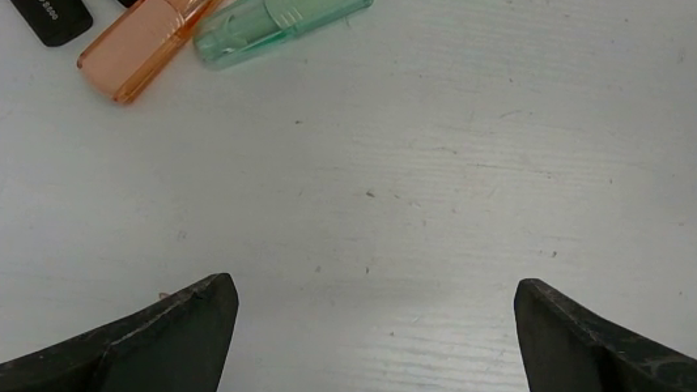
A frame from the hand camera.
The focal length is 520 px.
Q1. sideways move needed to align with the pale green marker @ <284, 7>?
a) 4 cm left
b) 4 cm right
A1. a) 4 cm left

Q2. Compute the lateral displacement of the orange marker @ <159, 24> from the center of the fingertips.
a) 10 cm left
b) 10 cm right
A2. a) 10 cm left

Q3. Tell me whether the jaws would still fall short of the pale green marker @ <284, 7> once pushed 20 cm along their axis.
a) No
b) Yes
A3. a) No

